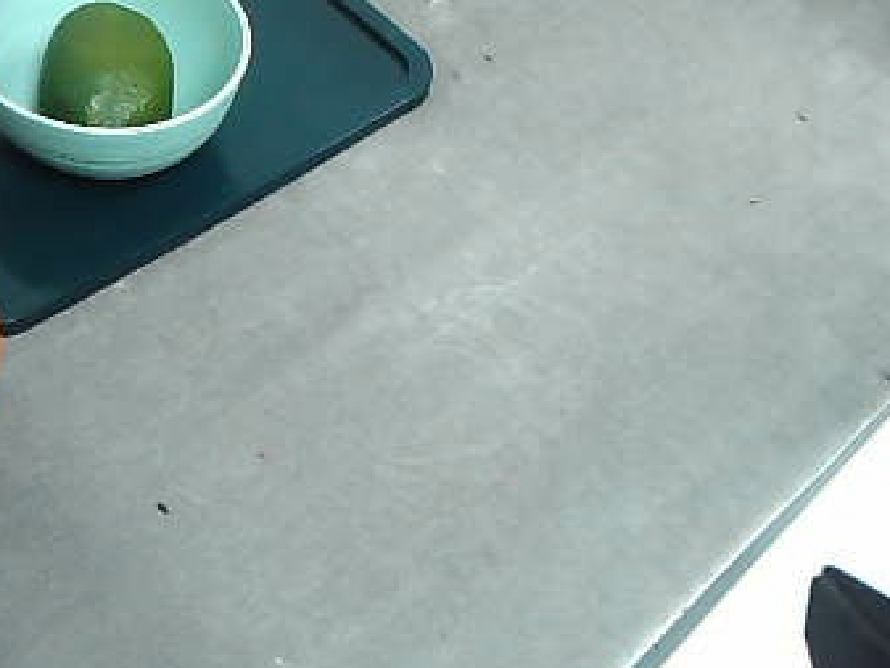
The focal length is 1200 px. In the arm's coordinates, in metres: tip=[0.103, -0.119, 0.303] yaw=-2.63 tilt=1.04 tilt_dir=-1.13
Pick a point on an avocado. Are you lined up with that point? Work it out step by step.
Avocado: at (106, 62)
Where the gripper would land if lowered straight down: below the picture
Error right in the picture ≈ -0.086 m
Error up in the picture ≈ 0.352 m
Picture right, in the arm's axes = (cos(yaw), sin(yaw)) = (cos(-2.63), sin(-2.63)) = (-0.872, -0.490)
Picture up, in the arm's axes = (-sin(yaw), cos(yaw)) = (0.490, -0.872)
Move = error right * picture right + error up * picture up = -0.086 * (-0.872, -0.490) + 0.352 * (0.490, -0.872) = (0.247, -0.265) m
Target = tip + move = (0.103, -0.119) + (0.247, -0.265) = (0.350, -0.384) m
Distance to move = sqrt(0.247^2 + (-0.265)^2) = 0.362 m
Lined up (within 0.02 m)? 0.362 >= 0.02, so no
